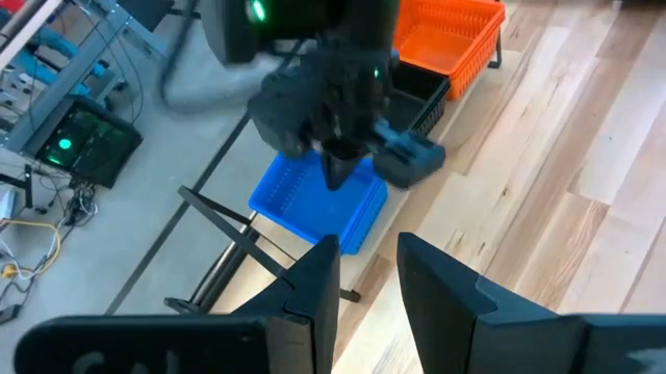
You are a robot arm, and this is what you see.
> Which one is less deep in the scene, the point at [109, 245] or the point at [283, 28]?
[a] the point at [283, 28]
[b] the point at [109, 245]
[a] the point at [283, 28]
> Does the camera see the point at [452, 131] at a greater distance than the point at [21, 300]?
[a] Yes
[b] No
[b] No
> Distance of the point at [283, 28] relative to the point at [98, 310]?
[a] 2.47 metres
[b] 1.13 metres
[a] 2.47 metres
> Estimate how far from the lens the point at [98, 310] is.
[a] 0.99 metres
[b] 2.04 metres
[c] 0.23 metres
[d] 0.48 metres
[b] 2.04 metres
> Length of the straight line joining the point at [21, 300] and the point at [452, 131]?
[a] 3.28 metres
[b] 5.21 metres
[a] 3.28 metres
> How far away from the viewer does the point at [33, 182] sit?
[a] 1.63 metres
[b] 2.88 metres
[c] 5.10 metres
[b] 2.88 metres
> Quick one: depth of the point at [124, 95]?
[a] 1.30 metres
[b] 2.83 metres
[b] 2.83 metres
